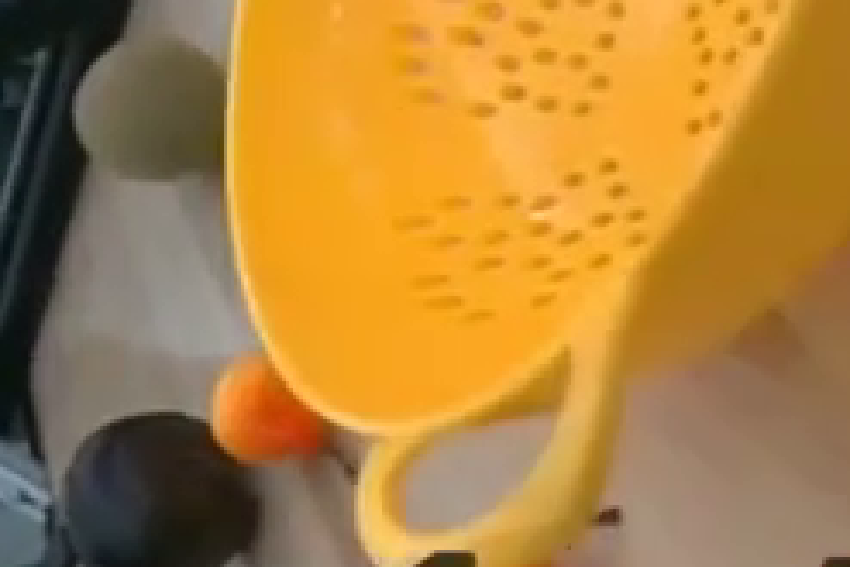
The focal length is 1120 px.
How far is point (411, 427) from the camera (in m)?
0.143
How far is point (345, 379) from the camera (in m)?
0.170
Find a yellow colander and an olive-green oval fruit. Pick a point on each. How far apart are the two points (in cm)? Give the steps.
Yellow colander: pixel (607, 8), depth ≈ 21.8 cm
Olive-green oval fruit: pixel (153, 87), depth ≈ 39.2 cm
Offset in the image plane ≈ 15.8 cm
Depth offset = 39.2 - 21.8 = 17.4 cm
Distance = √(offset in the image plane² + depth offset²) = √(15.8² + 17.4²) = 23.5 cm
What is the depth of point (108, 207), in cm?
54.7
